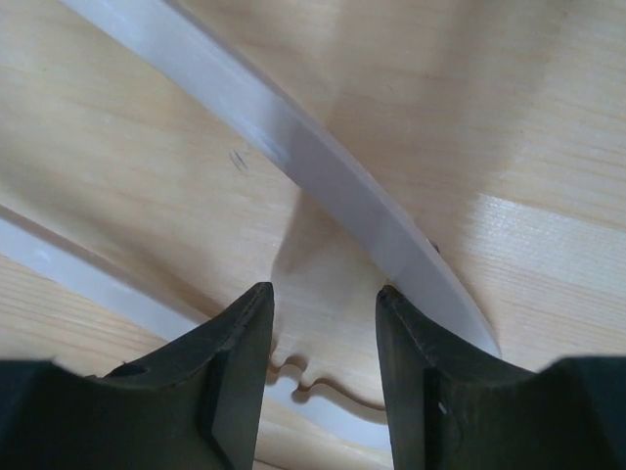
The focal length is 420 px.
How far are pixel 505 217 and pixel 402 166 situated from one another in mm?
37

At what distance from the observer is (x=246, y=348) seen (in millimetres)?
101

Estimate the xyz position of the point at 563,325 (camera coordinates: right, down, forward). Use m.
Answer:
(0.087, 0.031, 0.142)

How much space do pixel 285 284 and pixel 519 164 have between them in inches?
3.52

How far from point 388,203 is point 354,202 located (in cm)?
1.1

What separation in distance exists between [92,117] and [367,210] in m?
0.10

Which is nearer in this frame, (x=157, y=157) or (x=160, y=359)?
(x=160, y=359)

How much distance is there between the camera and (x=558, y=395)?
3.5 centimetres

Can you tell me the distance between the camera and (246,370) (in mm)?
101

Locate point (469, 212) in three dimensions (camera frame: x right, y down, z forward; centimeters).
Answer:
(5.1, -0.7, 13.6)

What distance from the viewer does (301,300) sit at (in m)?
0.16

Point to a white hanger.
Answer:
[351,196]

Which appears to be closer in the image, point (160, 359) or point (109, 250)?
point (160, 359)

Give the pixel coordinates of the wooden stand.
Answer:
[557, 147]

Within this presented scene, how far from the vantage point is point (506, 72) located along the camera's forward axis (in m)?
0.12

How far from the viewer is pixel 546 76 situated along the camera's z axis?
0.391ft

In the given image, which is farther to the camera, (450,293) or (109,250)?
(109,250)

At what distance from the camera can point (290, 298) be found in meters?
0.16

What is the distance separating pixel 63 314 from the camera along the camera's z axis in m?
0.18
